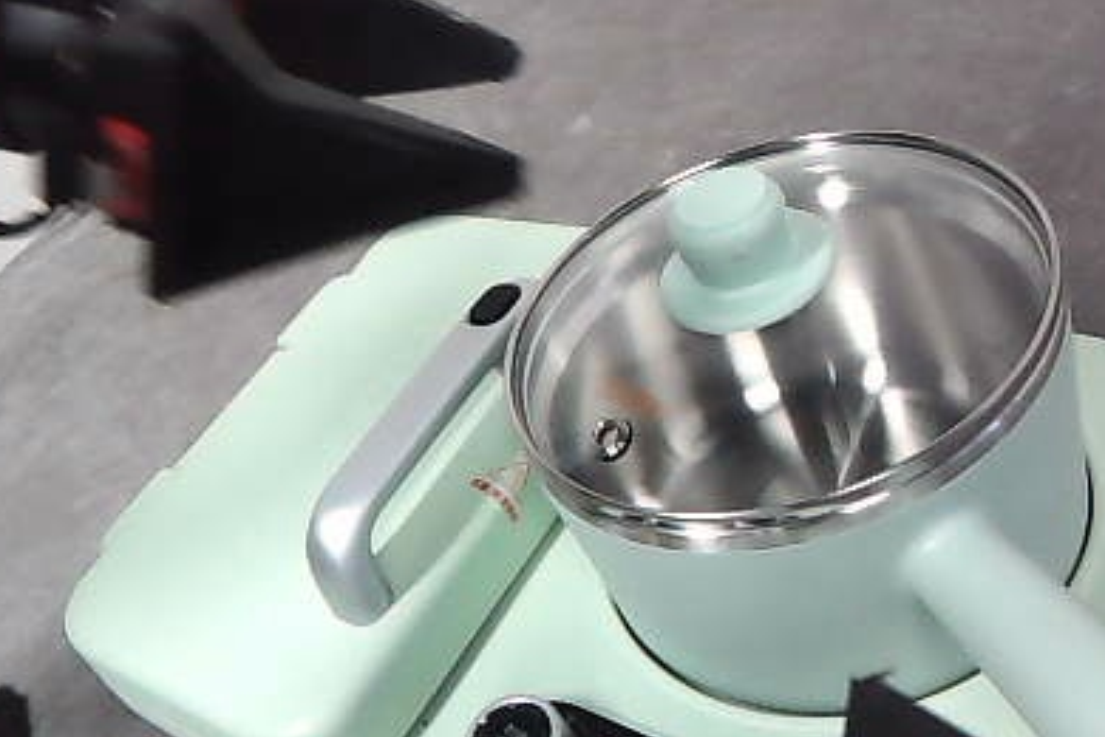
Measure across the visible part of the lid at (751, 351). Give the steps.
Actual span ~ 15.2 cm
Edge pixels: (528, 443), (1050, 229)
Span in the image = sqrt((1050 - 528)**2 + (443 - 229)**2) = 564 px
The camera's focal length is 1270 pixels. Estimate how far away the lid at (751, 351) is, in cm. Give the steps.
Depth = focal length * actual span / span in the image = 1270 * 15.2 / 564 = 34.2 cm
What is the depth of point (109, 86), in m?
0.282
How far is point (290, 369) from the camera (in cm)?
55.3
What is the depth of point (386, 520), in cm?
43.0
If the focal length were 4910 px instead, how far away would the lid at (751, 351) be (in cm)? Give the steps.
Depth = focal length * actual span / span in the image = 4910 * 15.2 / 564 = 132.3 cm
